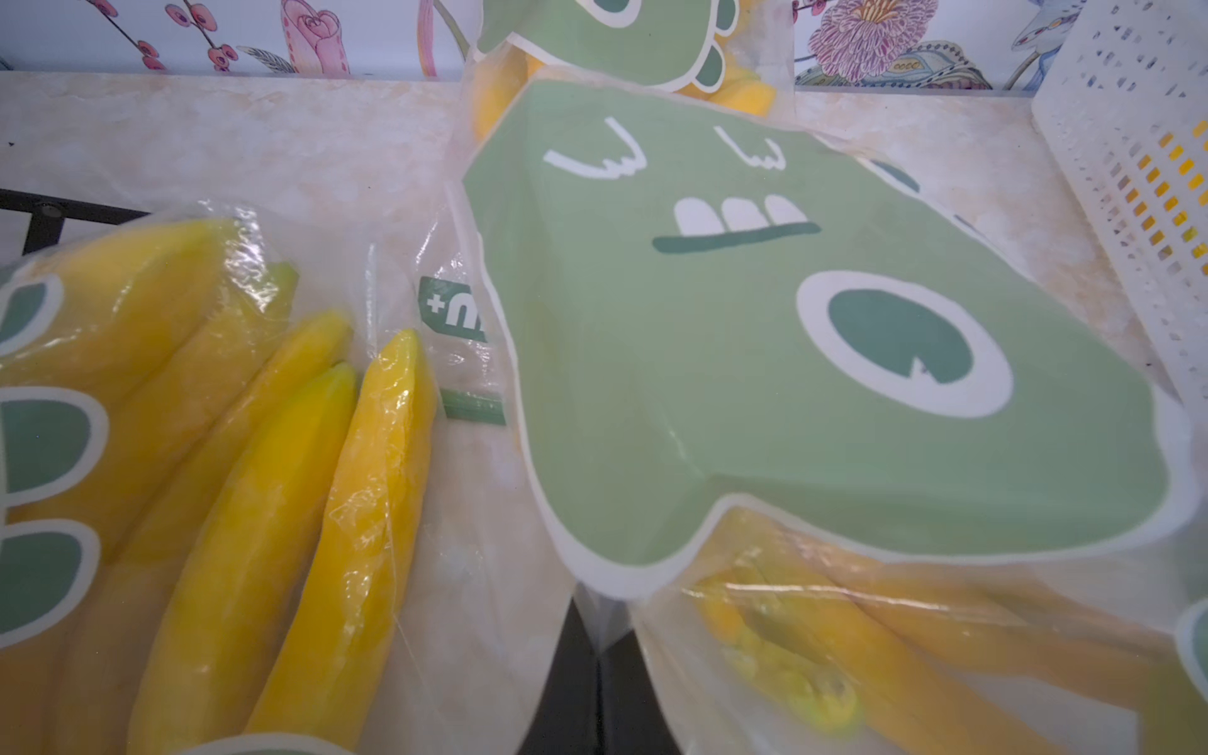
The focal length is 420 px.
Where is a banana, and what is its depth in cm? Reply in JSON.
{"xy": [324, 677], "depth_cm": 14.2}
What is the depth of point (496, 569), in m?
0.19
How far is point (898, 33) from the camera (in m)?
0.35
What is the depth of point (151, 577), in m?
0.15
